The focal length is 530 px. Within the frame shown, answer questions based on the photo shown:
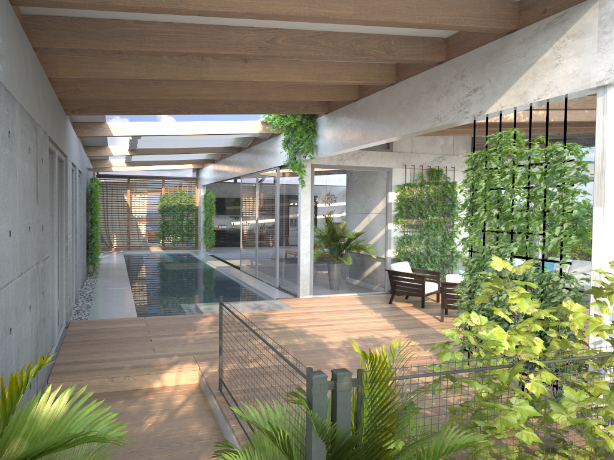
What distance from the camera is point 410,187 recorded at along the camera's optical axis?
11093 millimetres

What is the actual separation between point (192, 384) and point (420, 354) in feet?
8.89

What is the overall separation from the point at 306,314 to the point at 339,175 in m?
3.21

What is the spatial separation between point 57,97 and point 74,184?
3.28 meters

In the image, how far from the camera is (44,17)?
14.9 feet

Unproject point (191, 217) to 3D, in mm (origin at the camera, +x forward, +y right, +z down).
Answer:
(24990, -5424, -578)

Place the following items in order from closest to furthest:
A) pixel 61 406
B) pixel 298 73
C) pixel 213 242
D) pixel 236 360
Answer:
pixel 61 406 → pixel 236 360 → pixel 298 73 → pixel 213 242

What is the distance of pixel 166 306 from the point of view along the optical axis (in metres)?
9.85

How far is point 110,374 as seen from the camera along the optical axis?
18.2 ft

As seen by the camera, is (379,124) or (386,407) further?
(379,124)

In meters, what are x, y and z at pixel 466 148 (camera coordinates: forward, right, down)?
(11.76, 3.53, -1.80)

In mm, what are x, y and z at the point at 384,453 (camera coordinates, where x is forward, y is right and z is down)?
(2722, 397, 1146)

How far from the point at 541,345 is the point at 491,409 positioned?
19.1 inches

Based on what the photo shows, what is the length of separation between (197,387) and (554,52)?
4703mm

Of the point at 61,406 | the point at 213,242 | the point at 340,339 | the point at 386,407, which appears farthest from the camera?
the point at 213,242

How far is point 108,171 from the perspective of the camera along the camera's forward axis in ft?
67.4

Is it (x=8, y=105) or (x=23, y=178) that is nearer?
(x=8, y=105)

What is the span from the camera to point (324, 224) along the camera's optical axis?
10.7 meters

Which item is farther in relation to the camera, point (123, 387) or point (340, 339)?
point (340, 339)

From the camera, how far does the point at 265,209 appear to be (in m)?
12.9

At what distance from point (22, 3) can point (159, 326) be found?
516cm

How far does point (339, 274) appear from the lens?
1085 cm

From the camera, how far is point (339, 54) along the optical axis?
18.0ft
